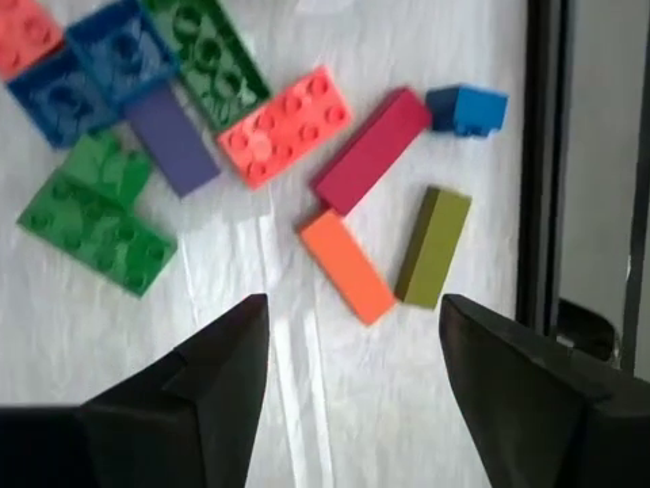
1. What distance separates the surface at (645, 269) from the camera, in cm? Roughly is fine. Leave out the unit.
155
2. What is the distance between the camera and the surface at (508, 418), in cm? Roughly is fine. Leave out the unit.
8
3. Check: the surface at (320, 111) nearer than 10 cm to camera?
No
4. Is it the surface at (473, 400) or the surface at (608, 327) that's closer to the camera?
surface at (473, 400)
